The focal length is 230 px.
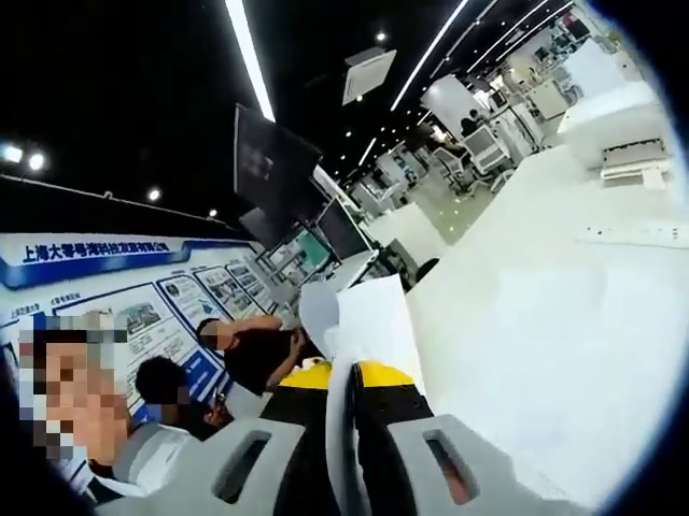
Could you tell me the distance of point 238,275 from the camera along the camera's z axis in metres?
3.66

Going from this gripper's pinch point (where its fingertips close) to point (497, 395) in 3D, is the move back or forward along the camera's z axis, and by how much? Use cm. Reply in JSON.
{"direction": "forward", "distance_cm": 8.7}

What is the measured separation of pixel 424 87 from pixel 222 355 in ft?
24.36

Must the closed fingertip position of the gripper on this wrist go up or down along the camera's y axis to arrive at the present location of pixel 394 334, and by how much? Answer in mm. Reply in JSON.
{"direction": "down", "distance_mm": 71}

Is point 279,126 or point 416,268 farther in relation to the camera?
point 416,268

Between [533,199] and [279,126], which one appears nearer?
[533,199]

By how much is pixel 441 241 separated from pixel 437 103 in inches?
213.36

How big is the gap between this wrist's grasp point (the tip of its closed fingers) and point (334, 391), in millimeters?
49

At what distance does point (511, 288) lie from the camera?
350 millimetres

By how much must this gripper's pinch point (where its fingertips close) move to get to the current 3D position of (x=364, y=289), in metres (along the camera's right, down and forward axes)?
(0.028, 0.003, 0.326)

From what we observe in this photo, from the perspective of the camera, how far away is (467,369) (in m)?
0.30

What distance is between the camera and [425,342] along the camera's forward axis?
0.44 meters

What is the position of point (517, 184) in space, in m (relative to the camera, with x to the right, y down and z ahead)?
(0.643, -0.286, 0.631)

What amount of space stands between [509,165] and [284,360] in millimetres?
3523

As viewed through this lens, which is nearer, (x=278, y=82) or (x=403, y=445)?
(x=403, y=445)

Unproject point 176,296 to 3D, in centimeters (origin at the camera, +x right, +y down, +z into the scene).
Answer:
(-167.5, 35.1, 177.6)

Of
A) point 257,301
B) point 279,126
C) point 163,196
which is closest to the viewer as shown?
point 279,126

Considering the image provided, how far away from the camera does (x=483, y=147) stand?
2224mm

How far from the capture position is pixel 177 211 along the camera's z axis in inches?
104.34

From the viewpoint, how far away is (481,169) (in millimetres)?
2410

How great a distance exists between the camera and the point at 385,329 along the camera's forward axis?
379mm

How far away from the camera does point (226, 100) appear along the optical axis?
171.0 cm

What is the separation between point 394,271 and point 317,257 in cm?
79.2

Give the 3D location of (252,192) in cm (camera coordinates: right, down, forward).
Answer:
(-45.3, -33.3, 101.2)

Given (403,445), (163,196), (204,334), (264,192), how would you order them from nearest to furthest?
1. (403,445)
2. (264,192)
3. (204,334)
4. (163,196)

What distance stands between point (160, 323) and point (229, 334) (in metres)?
0.81

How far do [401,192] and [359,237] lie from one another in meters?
4.69
